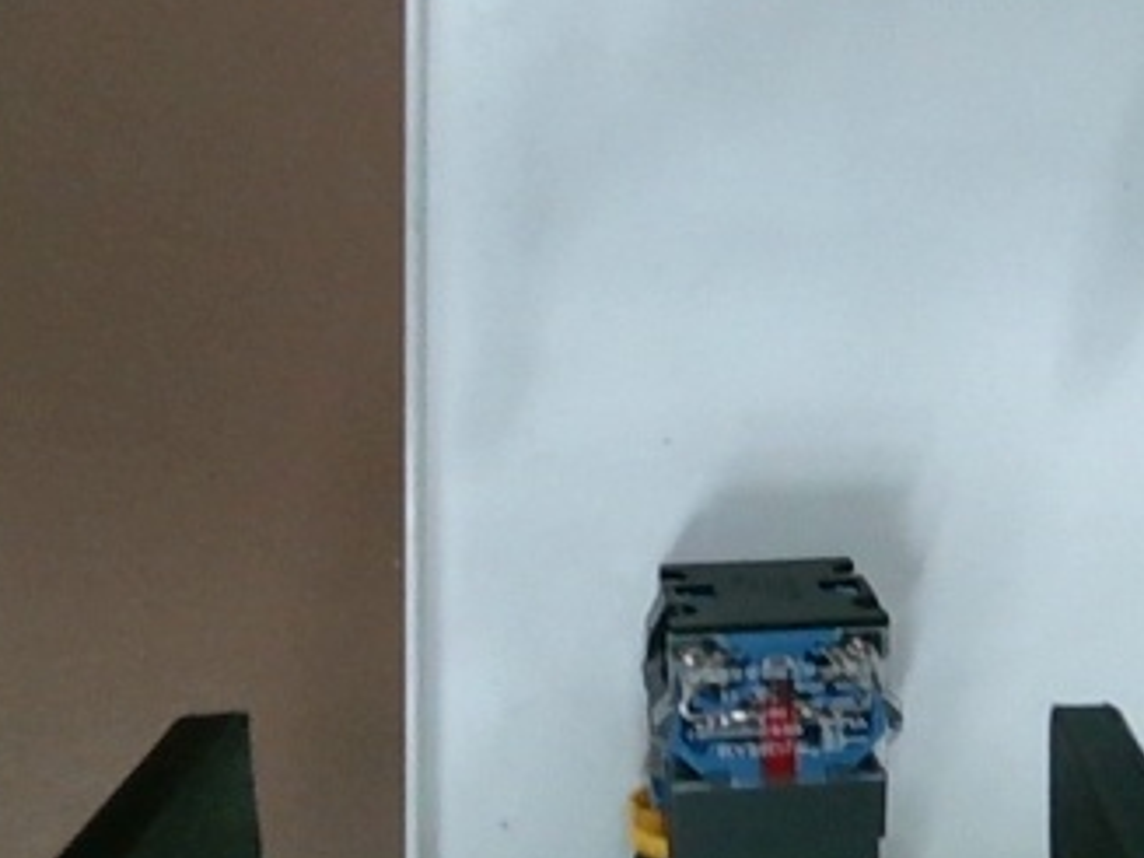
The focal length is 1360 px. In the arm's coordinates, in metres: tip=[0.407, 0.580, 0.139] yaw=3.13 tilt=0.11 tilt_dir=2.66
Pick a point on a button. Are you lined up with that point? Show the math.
Button: at (771, 747)
Going straight down, the gripper lands at: (633, 551)
Gap right in the picture ~ 0.018 m
Gap up in the picture ~ -0.018 m
Picture right, in the arm's axes = (cos(yaw), sin(yaw)) = (cos(3.13), sin(3.13)) = (-1.000, 0.012)
Picture up, in the arm's axes = (-sin(yaw), cos(yaw)) = (-0.012, -1.000)
Move = gap right * picture right + gap up * picture up = 0.018 * (-1.000, 0.012) + (-0.018) * (-0.012, -1.000) = (-0.018, 0.018) m
New position = tip + move = (0.407, 0.580) + (-0.018, 0.018) = (0.389, 0.598) m
Distance to move = sqrt((-0.018)**2 + 0.018**2) = 0.025 m
Lined up (within 0.02 m)? 0.025 >= 0.02, so no
